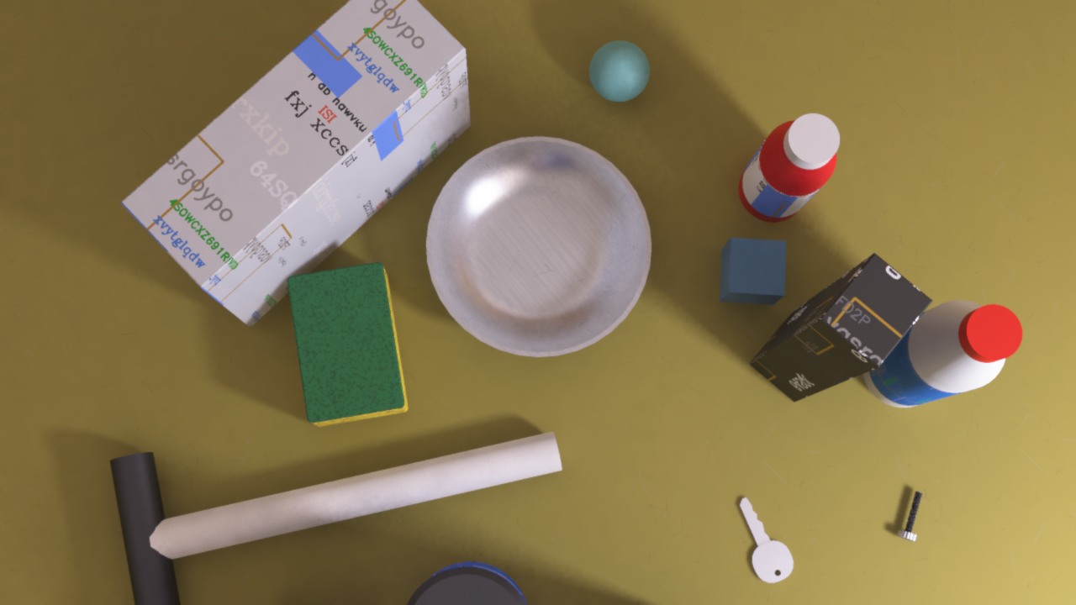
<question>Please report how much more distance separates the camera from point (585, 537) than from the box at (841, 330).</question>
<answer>Point (585, 537) is more remote from the camera than the box at (841, 330) by 17.0cm.</answer>
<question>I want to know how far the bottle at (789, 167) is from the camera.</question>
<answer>Seen from the camera, the bottle at (789, 167) lies at a depth of 78.2cm.</answer>
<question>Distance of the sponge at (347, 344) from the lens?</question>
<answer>The distance between the lens and the sponge at (347, 344) is 81.8cm.</answer>
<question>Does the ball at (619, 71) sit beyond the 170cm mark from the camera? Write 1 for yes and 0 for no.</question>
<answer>0</answer>
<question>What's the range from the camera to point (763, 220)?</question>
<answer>From the lens, point (763, 220) is about 87.6cm away.</answer>
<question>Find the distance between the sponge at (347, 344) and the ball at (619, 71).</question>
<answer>The actual distance between the sponge at (347, 344) and the ball at (619, 71) is close to 24.7cm.</answer>
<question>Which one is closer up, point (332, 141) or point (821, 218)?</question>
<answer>Point (332, 141) and point (821, 218) differ in depth, and the closer of them is point (332, 141).</answer>
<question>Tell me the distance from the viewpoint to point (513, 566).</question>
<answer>The depth at point (513, 566) is 83.5cm.</answer>
